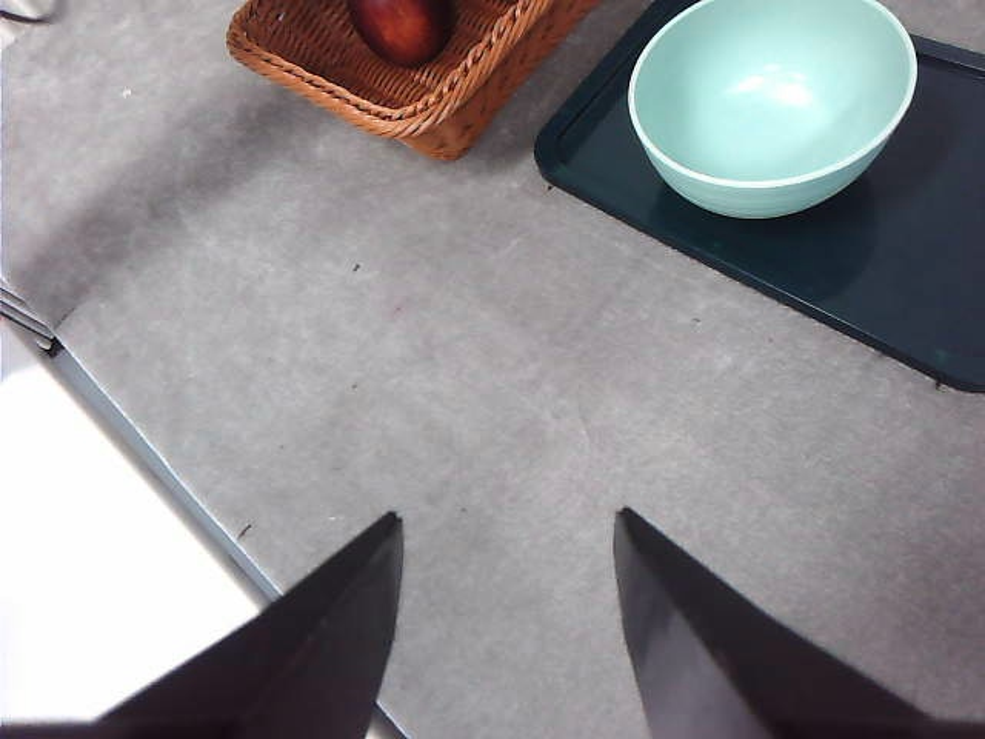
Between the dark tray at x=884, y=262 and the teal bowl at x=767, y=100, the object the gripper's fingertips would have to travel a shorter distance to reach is the dark tray.
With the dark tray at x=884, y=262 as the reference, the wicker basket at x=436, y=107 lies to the left in the picture.
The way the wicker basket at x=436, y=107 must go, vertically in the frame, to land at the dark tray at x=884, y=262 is down.
